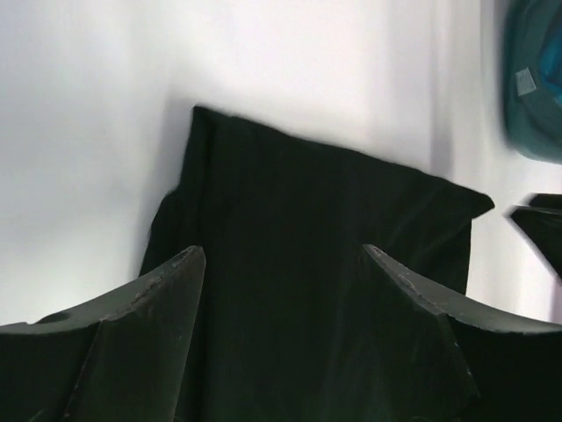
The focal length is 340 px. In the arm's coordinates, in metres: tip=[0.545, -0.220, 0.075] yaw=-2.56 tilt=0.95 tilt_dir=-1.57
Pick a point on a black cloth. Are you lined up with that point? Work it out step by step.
Black cloth: at (282, 208)
Going straight down, the gripper lands at: (226, 237)
Gap right in the image ≈ 0.037 m
Gap up in the image ≈ 0.013 m
Image right, in the arm's axes = (cos(yaw), sin(yaw)) = (cos(-2.56), sin(-2.56)) = (-0.836, -0.549)
Image up, in the arm's axes = (-sin(yaw), cos(yaw)) = (0.549, -0.836)
Move = gap right × image right + gap up × image up = 0.037 × (-0.836, -0.549) + 0.013 × (0.549, -0.836) = (-0.024, -0.031) m
New position = tip + move = (0.545, -0.220) + (-0.024, -0.031) = (0.521, -0.251) m
Distance to move = √((-0.024)² + (-0.031)²) = 0.039 m
Lined up (within 0.02 m)? 0.039 ≥ 0.02, so no
